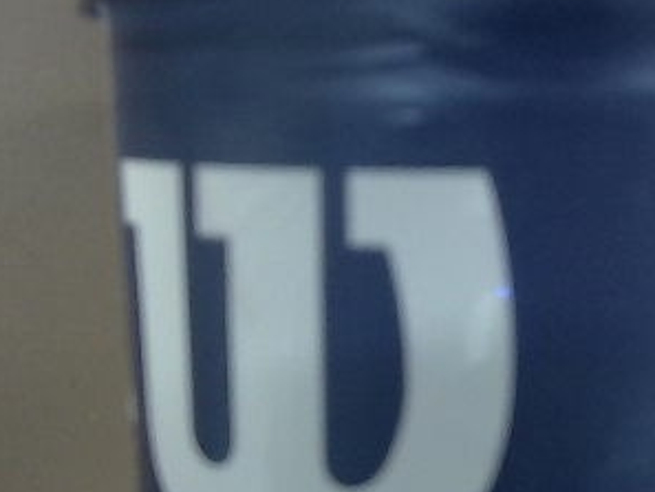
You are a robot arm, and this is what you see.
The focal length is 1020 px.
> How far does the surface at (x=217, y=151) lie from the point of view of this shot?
~12.0 centimetres
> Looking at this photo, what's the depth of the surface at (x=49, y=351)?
~17.8 centimetres
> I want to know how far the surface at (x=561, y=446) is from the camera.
~11.5 centimetres
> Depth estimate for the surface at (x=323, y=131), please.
~11.4 centimetres
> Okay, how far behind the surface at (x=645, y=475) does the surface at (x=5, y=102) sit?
~3.9 centimetres
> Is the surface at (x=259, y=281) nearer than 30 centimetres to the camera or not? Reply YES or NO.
YES
